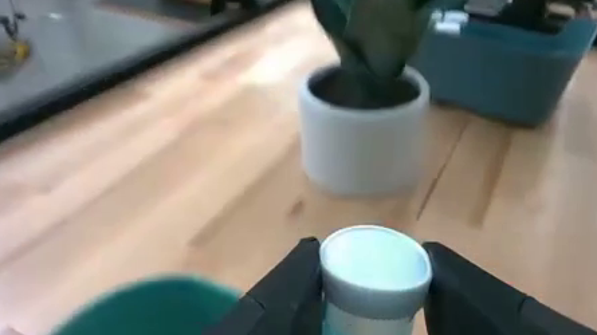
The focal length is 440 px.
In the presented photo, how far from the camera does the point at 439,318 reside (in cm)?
9.0

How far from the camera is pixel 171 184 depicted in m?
0.353

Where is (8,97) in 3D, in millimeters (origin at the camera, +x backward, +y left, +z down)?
(-2260, 1421, -345)

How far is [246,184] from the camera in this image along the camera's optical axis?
0.350 m

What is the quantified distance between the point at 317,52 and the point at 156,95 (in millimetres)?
205

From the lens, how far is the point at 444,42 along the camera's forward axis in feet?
1.288

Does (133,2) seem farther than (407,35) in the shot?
Yes

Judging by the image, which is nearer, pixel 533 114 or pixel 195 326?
pixel 195 326

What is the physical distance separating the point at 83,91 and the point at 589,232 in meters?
0.478

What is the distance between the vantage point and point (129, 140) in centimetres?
40.9

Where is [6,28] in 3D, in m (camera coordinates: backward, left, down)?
(-2.998, 1.893, -0.900)

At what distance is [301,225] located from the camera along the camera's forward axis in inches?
12.14

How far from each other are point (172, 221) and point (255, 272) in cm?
8.0

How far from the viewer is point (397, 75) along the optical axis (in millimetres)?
312

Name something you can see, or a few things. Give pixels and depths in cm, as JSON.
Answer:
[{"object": "white cap", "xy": [376, 265], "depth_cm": 9.2}]

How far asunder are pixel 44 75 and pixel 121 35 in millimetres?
593

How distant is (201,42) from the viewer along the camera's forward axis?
0.593 metres

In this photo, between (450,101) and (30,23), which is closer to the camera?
(450,101)
